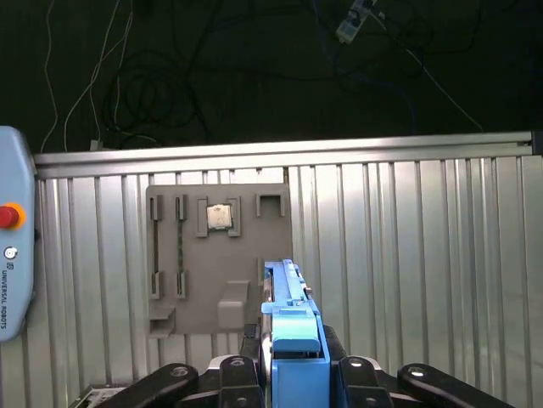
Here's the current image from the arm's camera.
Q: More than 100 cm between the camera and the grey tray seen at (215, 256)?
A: No
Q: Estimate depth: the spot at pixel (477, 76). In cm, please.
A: About 133.4 cm
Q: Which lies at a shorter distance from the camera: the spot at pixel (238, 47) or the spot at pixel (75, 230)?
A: The spot at pixel (75, 230)
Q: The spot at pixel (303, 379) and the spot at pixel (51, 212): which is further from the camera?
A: The spot at pixel (51, 212)
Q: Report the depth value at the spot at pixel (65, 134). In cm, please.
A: About 131.1 cm
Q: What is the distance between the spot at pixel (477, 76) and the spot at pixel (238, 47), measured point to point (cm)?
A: About 95.9 cm
